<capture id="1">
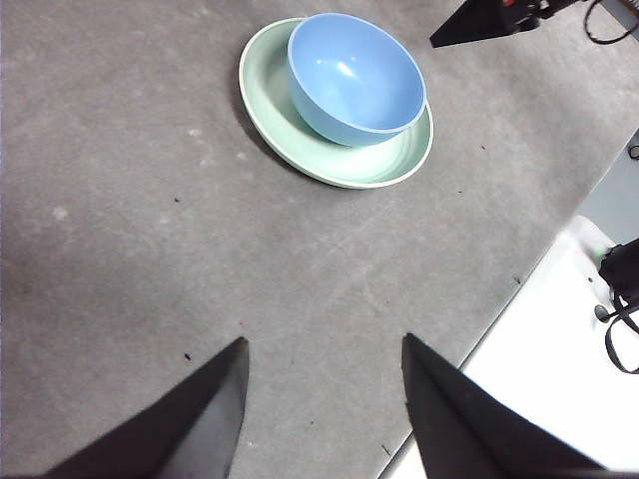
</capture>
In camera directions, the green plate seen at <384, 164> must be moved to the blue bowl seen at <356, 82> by 28 millimetres to the left, 88 millimetres up and 18 millimetres forward.
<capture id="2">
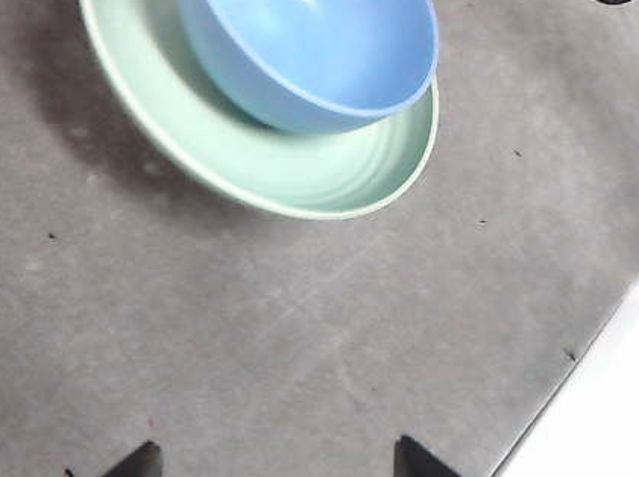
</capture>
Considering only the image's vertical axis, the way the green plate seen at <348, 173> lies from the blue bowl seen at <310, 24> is down.
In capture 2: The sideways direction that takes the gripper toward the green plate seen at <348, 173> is right.
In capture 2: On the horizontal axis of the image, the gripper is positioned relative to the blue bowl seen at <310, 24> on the left.
